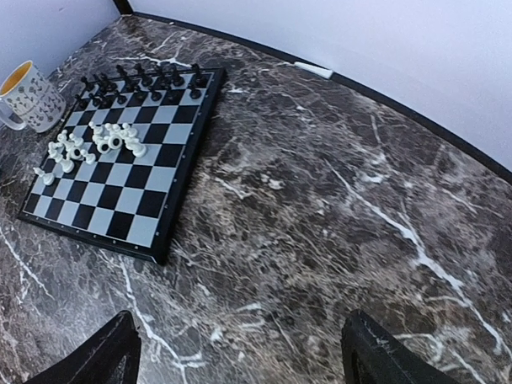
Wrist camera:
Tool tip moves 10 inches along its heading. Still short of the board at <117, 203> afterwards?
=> no
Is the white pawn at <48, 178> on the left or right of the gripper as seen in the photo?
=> Left, that's it.
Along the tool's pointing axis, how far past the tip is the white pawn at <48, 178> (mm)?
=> Approximately 268 millimetres.
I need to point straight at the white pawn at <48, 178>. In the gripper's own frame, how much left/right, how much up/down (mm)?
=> It's 285 millimetres left and 64 millimetres down in the gripper's frame.
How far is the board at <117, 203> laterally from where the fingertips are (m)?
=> Approximately 0.146 metres left.
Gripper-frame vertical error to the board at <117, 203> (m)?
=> For the arm to point straight at the board at <117, 203>, its up/down shift in the end effector's frame is 0.073 metres down.
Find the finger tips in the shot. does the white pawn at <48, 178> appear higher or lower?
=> In the shot, the white pawn at <48, 178> appears higher than the finger tips.
